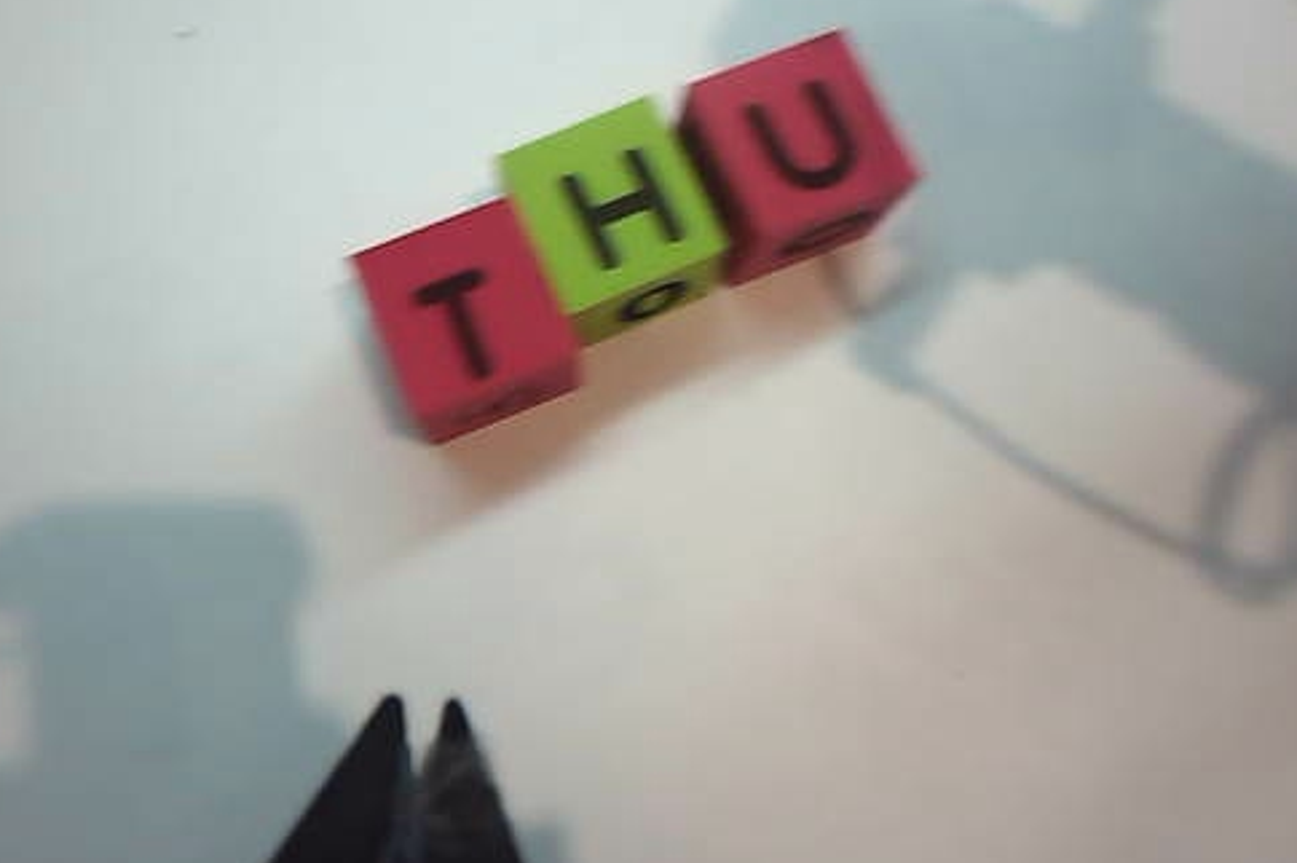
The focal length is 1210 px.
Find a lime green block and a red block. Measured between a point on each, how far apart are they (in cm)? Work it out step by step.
Lime green block: at (606, 191), depth ≈ 34.4 cm
Red block: at (475, 330), depth ≈ 33.3 cm
Offset in the image plane ≈ 5.3 cm
Depth offset = 34.4 − 33.3 = 1.1 cm
Total distance = √(offset in the image plane² + depth offset²) = √(5.3² + 1.1²) = 5.4 cm
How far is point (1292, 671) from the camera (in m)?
0.35
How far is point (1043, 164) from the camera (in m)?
0.39
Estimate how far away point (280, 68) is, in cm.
41.1
